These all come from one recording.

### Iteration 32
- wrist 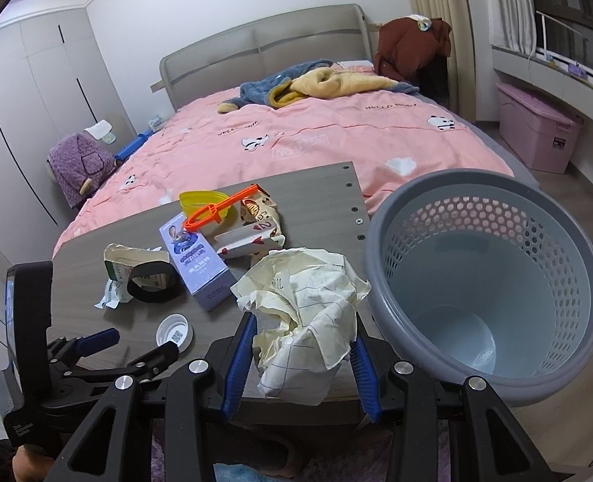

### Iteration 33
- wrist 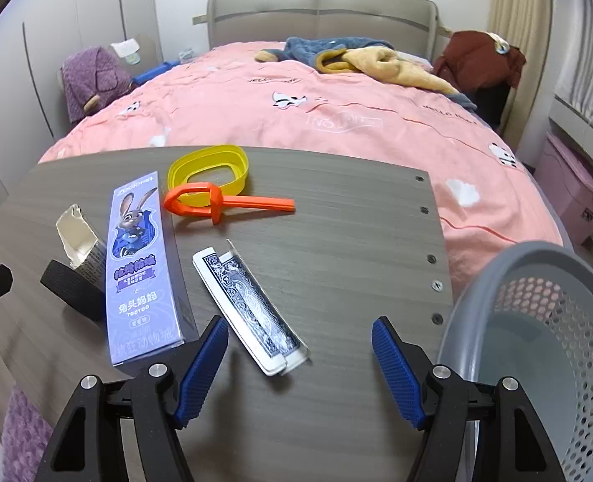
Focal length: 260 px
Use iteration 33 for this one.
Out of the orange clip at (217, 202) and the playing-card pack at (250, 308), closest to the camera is the playing-card pack.
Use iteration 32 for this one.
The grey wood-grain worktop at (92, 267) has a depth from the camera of 14.2in.
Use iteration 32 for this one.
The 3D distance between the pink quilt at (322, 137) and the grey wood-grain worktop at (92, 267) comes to 21.7in.
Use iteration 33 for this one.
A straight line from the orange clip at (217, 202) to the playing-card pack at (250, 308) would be 3.1in long.
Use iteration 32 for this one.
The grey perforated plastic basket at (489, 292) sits 12.4in from the camera.
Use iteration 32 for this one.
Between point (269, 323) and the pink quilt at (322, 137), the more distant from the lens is the pink quilt at (322, 137).
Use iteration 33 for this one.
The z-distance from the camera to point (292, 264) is 6.4in.
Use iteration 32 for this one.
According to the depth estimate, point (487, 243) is 11.4in from the camera.
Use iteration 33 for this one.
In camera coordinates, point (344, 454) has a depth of 3.5in.
